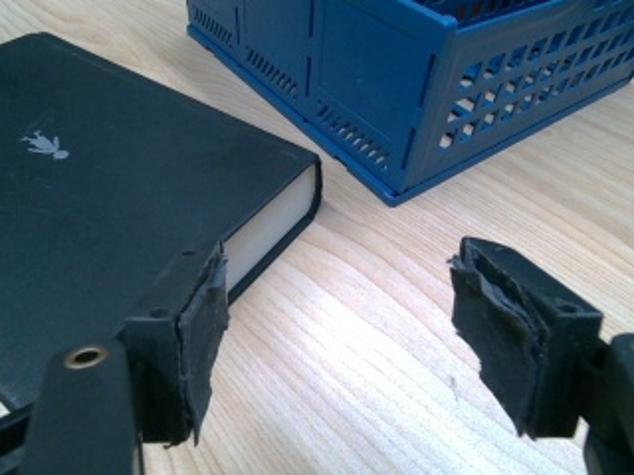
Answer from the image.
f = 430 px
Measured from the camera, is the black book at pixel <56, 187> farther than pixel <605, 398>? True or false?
True.
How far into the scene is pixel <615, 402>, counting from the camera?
0.062 metres, roughly.
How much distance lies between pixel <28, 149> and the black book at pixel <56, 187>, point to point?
Looks like 0.032 metres.
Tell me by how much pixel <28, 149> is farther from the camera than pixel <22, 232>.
I'd say 0.031 metres.
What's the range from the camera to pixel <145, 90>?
Around 0.223 metres.
